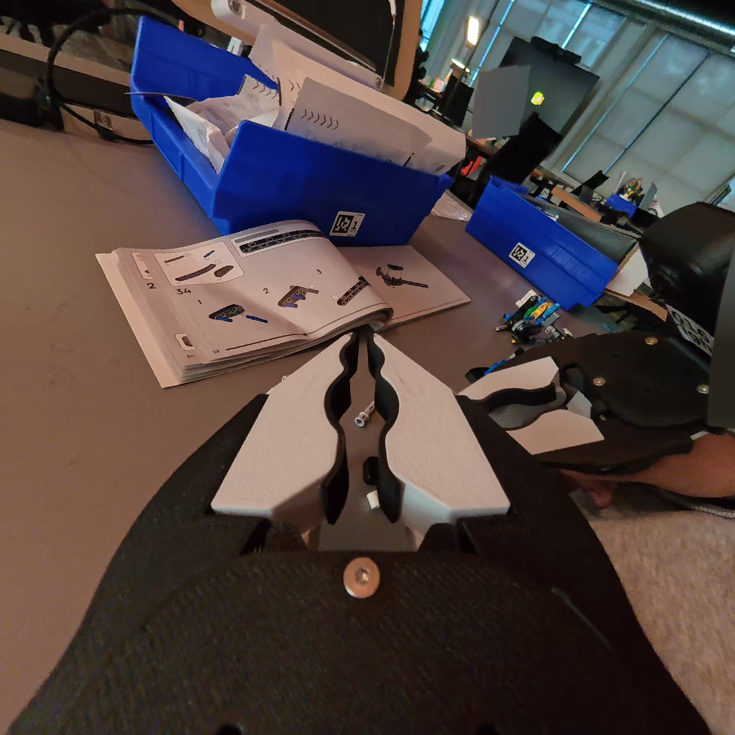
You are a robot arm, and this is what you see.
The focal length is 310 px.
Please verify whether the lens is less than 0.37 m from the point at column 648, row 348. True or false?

true

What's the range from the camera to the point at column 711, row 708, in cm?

approx. 13.8 cm

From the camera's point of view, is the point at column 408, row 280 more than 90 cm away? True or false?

false

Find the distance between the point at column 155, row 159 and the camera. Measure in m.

approx. 0.329 m

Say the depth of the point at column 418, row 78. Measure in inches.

approx. 84.0 in

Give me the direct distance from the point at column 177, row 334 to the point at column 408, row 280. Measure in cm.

approx. 27.0 cm

